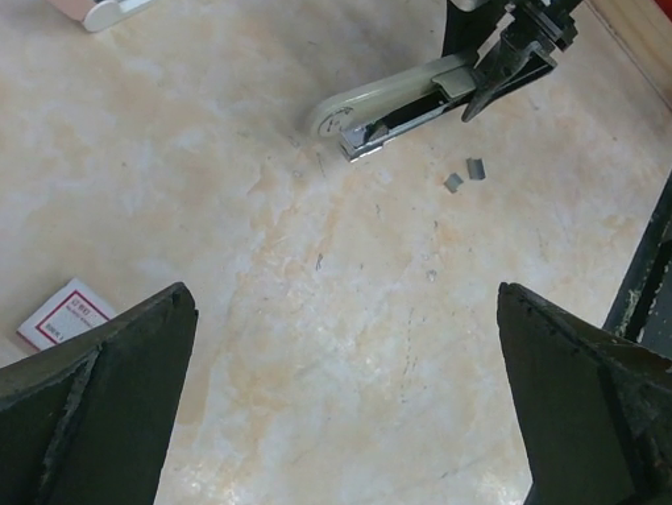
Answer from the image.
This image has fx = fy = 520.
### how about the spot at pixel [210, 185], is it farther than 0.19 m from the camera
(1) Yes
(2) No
1

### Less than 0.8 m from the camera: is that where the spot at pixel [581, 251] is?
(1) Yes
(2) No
1

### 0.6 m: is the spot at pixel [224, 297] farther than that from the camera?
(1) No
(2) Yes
1

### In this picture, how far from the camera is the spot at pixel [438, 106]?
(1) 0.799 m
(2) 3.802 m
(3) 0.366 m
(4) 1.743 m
3

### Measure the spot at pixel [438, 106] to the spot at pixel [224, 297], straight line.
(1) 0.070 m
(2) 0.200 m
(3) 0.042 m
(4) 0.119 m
2

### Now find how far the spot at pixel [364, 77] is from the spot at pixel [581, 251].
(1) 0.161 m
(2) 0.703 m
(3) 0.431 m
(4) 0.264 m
4

